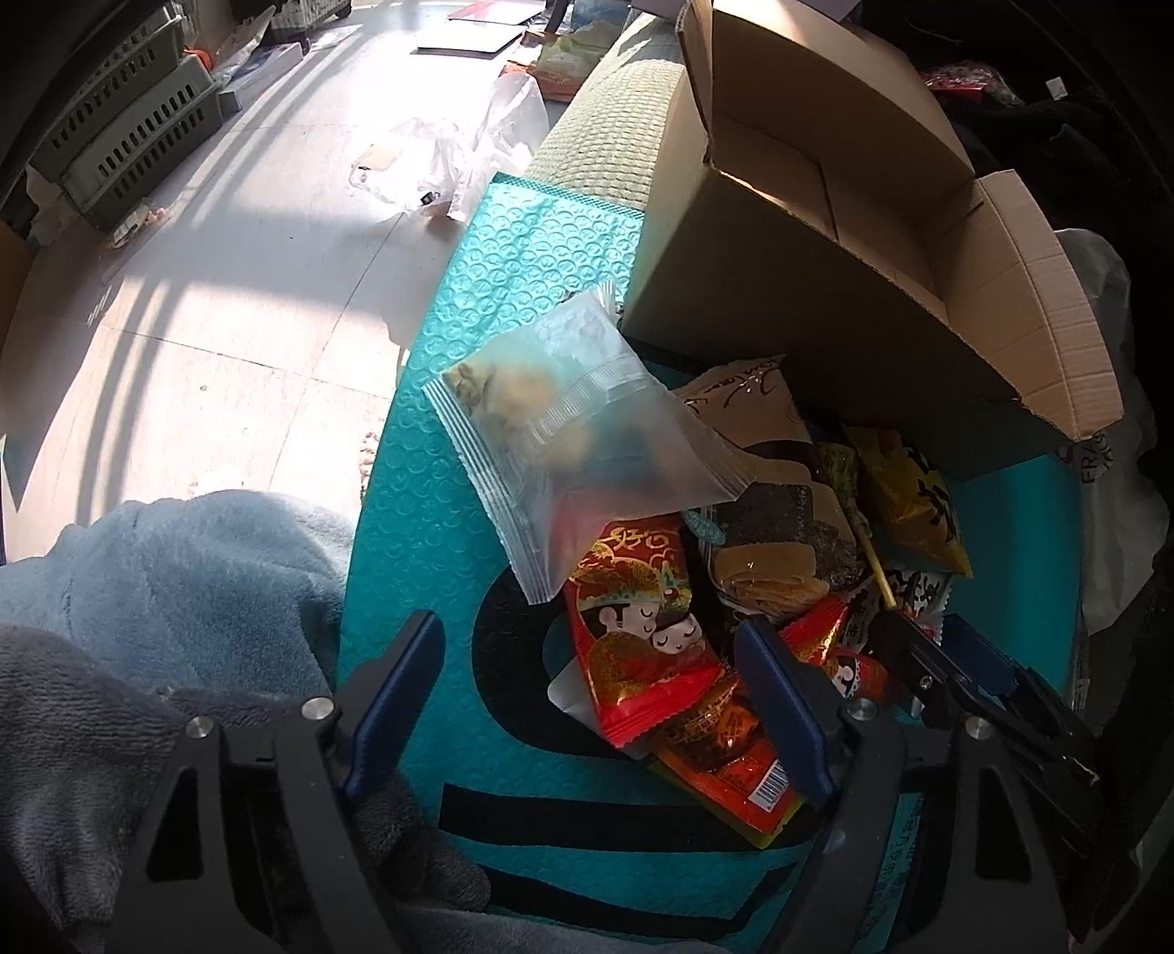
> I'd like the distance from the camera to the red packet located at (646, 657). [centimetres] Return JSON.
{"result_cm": 13.1}
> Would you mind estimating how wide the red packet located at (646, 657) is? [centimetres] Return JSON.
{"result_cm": 3.7}
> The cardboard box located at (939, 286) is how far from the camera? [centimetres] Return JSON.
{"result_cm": 23.3}
